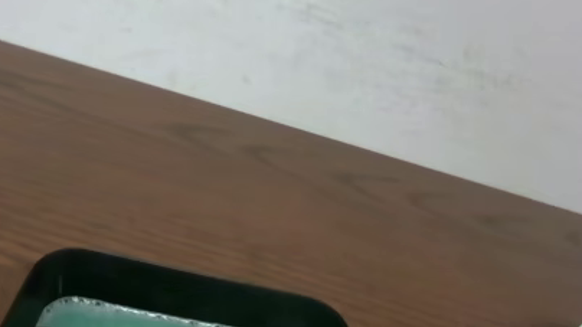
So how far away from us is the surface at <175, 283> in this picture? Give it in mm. 281 millimeters
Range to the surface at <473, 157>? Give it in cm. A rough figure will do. 67 centimeters
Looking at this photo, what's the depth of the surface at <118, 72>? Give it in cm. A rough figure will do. 58 centimeters
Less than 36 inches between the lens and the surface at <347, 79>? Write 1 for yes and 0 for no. 1
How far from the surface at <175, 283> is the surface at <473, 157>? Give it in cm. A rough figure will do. 52 centimeters
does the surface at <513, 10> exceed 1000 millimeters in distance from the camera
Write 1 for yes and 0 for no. 0
